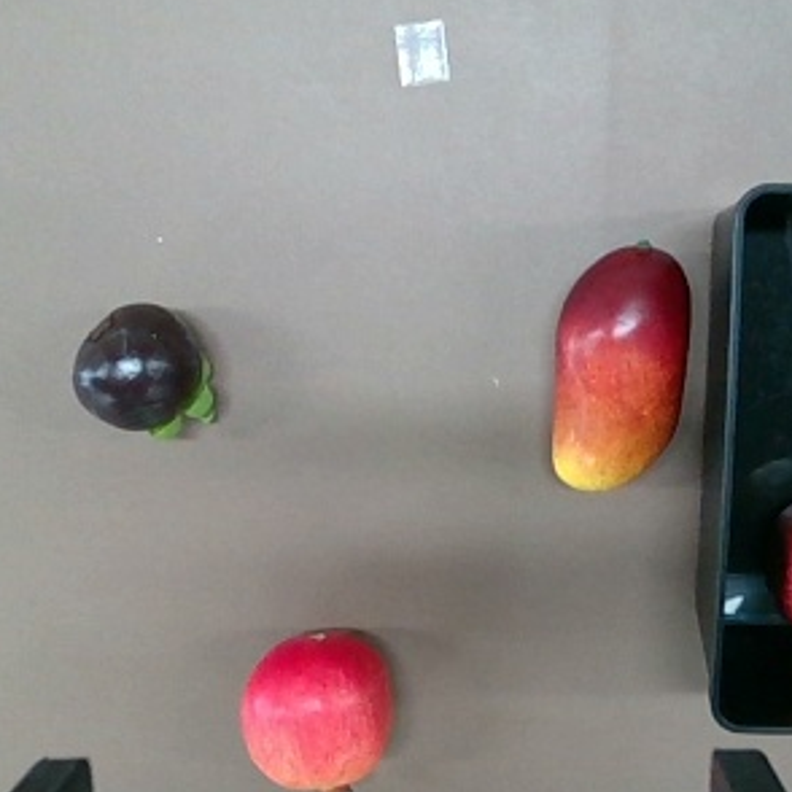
Trading the positions of the purple fruit @ (136, 367) and the oval fruit @ (620, 367), which of them, the purple fruit @ (136, 367) or the oval fruit @ (620, 367), moves to the left?
(a) the purple fruit
(b) the oval fruit
(b) the oval fruit

If this image were a map with north pointing down, which of the red round fruit @ (316, 712) or the purple fruit @ (136, 367) would lie further north?
(a) the red round fruit
(b) the purple fruit
(a) the red round fruit

Would the centre of the photo get closer to the oval fruit @ (620, 367) if the oval fruit @ (620, 367) were nudged slightly leftward?
(a) yes
(b) no
(a) yes

Sweeping across the picture rightward, which of the red round fruit @ (316, 712) or the purple fruit @ (136, 367) gets touched first?
(a) the purple fruit
(b) the red round fruit
(a) the purple fruit

